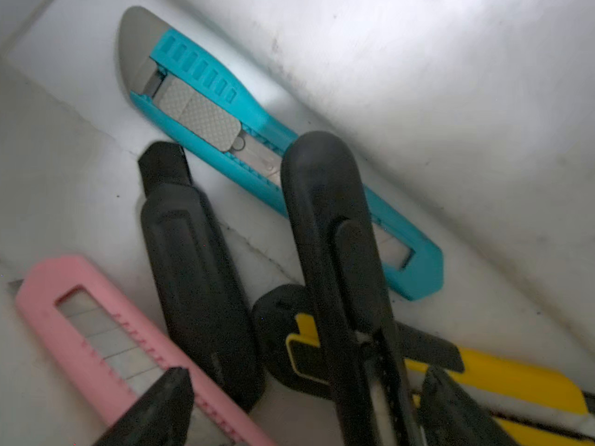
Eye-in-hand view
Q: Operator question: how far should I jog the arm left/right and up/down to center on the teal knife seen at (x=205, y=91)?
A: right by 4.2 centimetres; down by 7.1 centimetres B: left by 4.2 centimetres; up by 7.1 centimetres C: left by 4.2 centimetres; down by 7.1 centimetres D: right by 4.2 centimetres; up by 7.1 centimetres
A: B
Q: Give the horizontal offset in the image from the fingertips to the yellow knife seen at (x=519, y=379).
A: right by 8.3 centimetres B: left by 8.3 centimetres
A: A
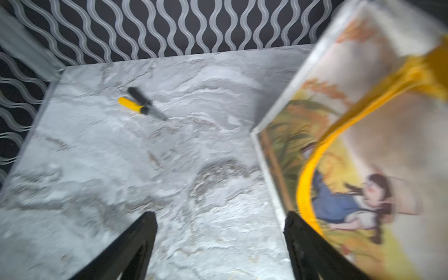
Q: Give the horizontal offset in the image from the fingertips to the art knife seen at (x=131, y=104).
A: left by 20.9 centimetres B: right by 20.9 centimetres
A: A
